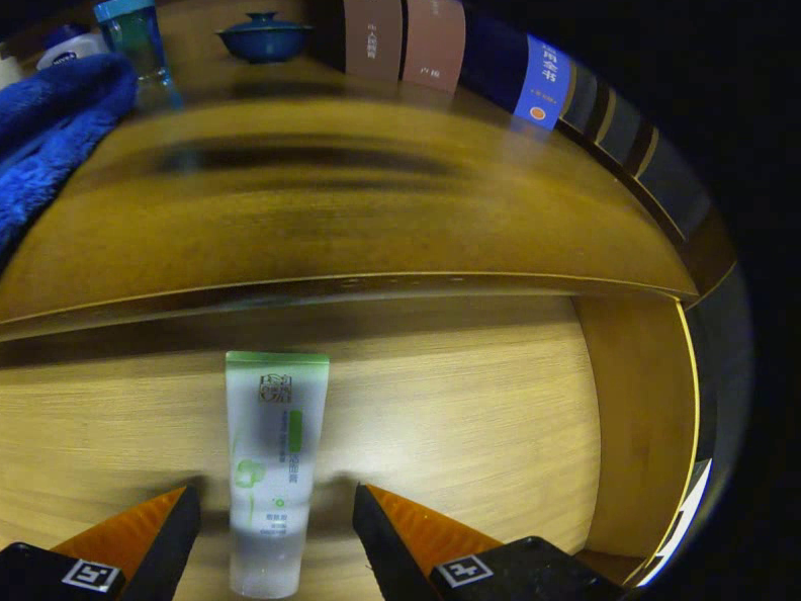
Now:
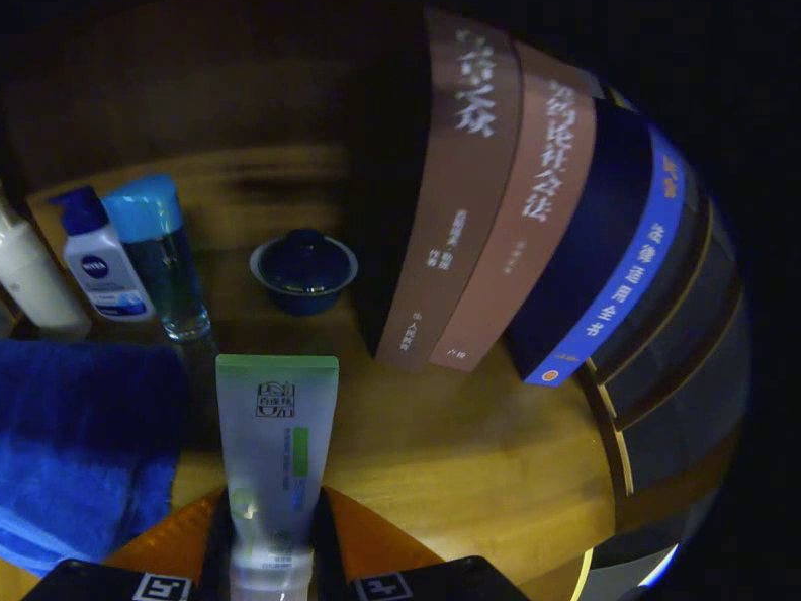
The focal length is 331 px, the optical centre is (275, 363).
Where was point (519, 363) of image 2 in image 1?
[496, 102]
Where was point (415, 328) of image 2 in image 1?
[375, 37]
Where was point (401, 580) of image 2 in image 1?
on the gripper
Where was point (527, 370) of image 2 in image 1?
[510, 106]
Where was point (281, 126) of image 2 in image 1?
out of view
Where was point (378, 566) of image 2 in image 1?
on the gripper
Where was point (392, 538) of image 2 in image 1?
on the gripper
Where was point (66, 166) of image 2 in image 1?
out of view
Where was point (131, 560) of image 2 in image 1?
on the gripper
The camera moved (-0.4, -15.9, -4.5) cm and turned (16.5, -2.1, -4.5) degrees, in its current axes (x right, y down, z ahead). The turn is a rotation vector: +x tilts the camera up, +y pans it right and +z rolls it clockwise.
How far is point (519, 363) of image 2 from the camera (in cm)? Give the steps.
Match in image 1: (496, 102)
Lens distortion: too large to triangulate
Estimated depth ≈ 20.6 cm
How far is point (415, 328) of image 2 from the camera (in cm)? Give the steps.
Match in image 1: (375, 37)
Lens distortion: too large to triangulate
Estimated depth ≈ 18.3 cm
